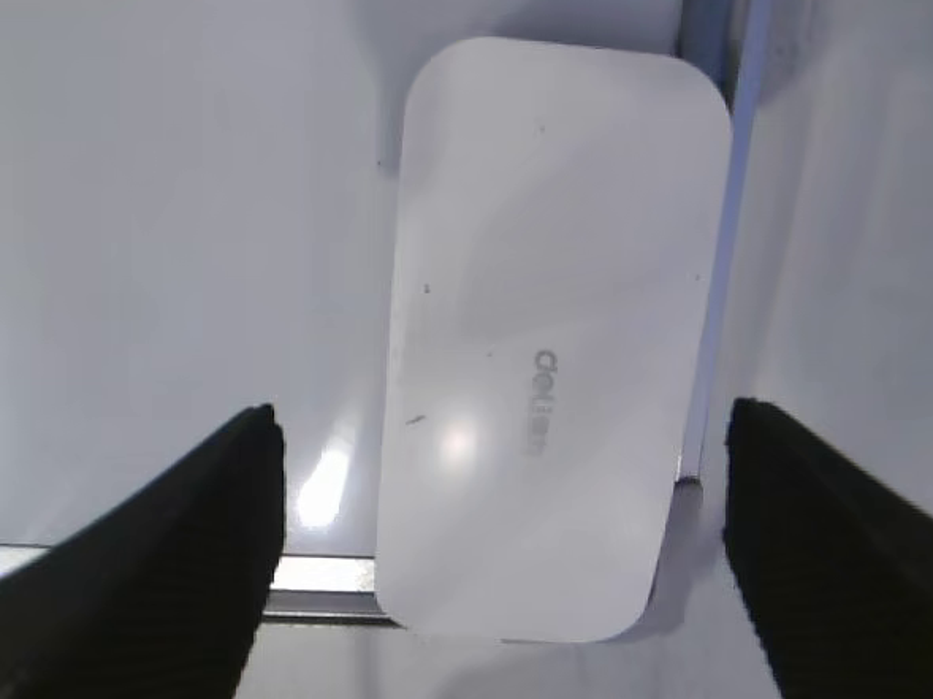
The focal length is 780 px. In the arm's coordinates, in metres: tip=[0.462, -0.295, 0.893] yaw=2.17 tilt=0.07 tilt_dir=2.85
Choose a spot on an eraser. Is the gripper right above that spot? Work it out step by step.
Eraser: at (545, 335)
Spot straight below the gripper: (489, 345)
Error right in the picture ~ 0.011 m
Error up in the picture ~ 0.002 m
Picture right, in the arm's axes = (cos(yaw), sin(yaw)) = (cos(2.17), sin(2.17)) = (-0.564, 0.826)
Picture up, in the arm's axes = (-sin(yaw), cos(yaw)) = (-0.826, -0.564)
Move = error right * picture right + error up * picture up = 0.011 * (-0.564, 0.826) + 0.002 * (-0.826, -0.564) = (-0.008, 0.008) m
Target = tip + move = (0.462, -0.295) + (-0.008, 0.008) = (0.454, -0.287) m
Distance to move = sqrt((-0.008)**2 + 0.008**2) = 0.011 m
Lined up (within 0.02 m)? 0.011 < 0.02, so yes
